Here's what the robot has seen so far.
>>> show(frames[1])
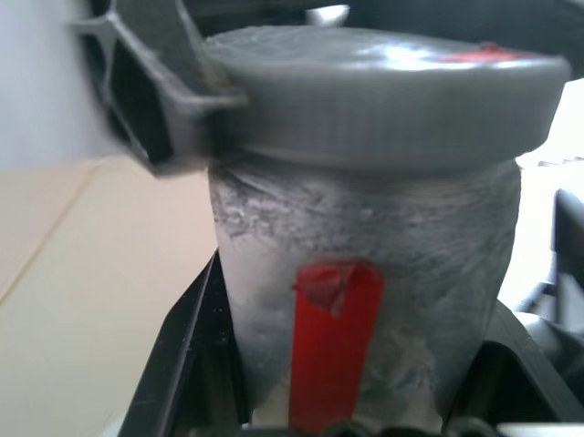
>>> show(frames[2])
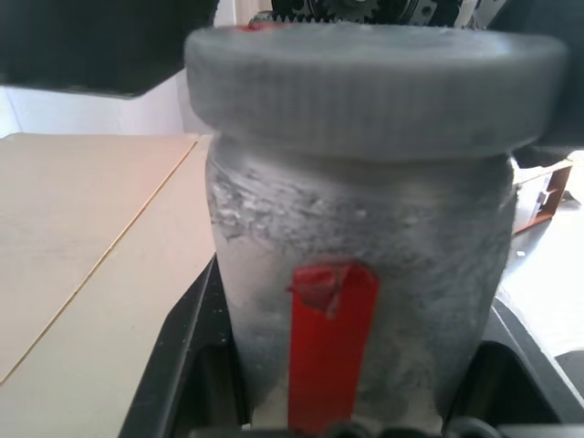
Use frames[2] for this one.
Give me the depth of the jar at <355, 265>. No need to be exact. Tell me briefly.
6 cm.

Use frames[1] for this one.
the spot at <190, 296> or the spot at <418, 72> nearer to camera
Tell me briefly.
Should be the spot at <418, 72>.

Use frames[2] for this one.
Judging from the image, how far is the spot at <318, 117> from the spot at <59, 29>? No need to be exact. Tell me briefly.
About 5 cm, straight-line.

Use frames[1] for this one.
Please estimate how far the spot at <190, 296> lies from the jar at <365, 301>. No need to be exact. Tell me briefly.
My estimate is 3 cm.

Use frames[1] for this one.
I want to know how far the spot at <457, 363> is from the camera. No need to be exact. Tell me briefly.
Around 6 cm.

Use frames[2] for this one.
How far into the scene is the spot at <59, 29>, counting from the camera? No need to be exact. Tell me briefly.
I'd say 6 cm.

